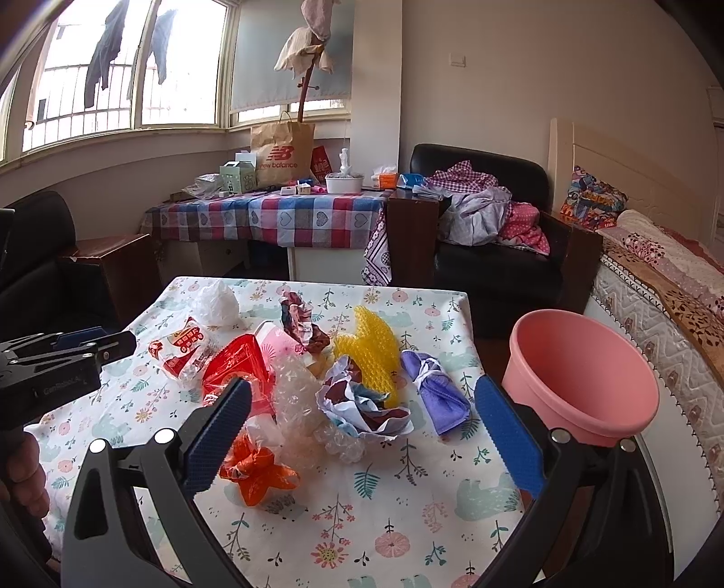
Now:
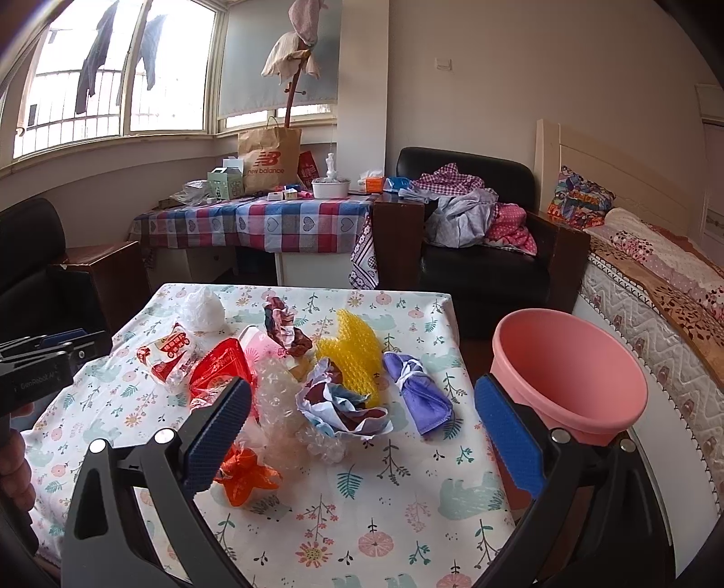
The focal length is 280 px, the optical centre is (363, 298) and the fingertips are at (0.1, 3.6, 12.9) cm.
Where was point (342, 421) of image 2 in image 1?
[364, 421]
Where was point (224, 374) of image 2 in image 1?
[239, 370]
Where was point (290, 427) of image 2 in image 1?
[308, 425]
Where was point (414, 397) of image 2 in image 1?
[432, 396]
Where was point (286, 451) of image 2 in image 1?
[302, 450]
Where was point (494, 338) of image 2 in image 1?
[511, 338]
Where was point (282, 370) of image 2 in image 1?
[300, 367]
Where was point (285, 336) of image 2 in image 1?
[303, 332]
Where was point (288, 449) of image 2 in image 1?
[304, 448]
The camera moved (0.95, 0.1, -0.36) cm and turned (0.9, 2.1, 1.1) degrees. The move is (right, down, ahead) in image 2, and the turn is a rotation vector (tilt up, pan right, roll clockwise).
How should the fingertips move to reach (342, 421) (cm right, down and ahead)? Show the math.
Match in image 1: (364, 421)
Lens distortion: too large to triangulate
Depth by eye ≈ 15.2 cm
Right of the camera ≈ -1.2 cm
Down from the camera ≈ 7.2 cm
From the fingertips = (right, down, depth) − fingertips = (-1.2, 7.2, 15.2) − (0.1, 3.6, 12.9) = (-1.3, 3.6, 2.3) cm
Between the fingers? no
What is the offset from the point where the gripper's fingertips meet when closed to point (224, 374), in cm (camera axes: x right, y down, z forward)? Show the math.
Match in image 1: (239, 370)
Lens distortion: too large to triangulate
Depth by eye ≈ 24.5 cm
Right of the camera ≈ -13.8 cm
Down from the camera ≈ 7.6 cm
From the fingertips = (right, down, depth) − fingertips = (-13.8, 7.6, 24.5) − (0.1, 3.6, 12.9) = (-13.9, 4.0, 11.6) cm
Between the fingers? no
